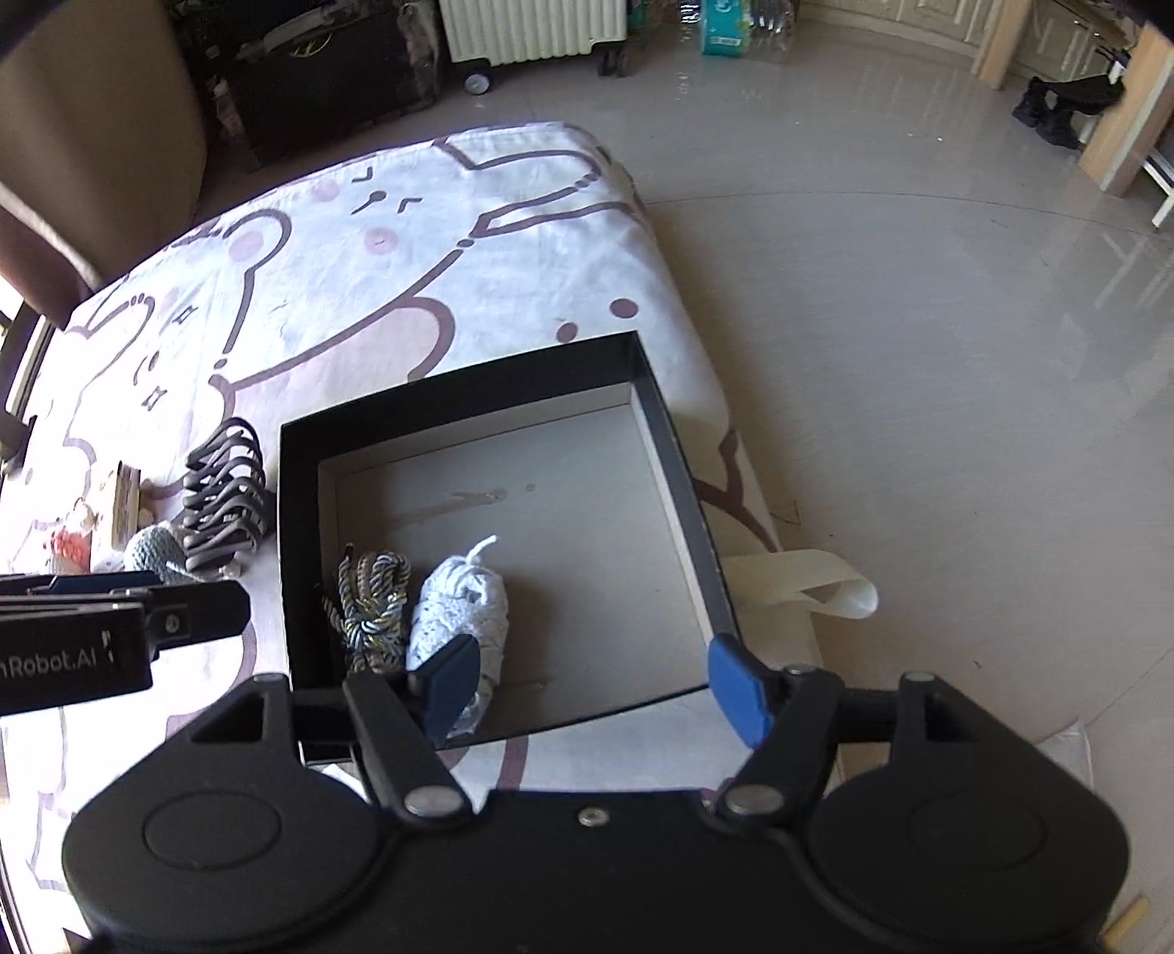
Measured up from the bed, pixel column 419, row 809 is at 0.226 m.
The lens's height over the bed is 0.287 m.
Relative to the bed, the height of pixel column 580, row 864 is 0.229 m.
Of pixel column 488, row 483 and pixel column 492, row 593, pixel column 492, row 593 is higher.
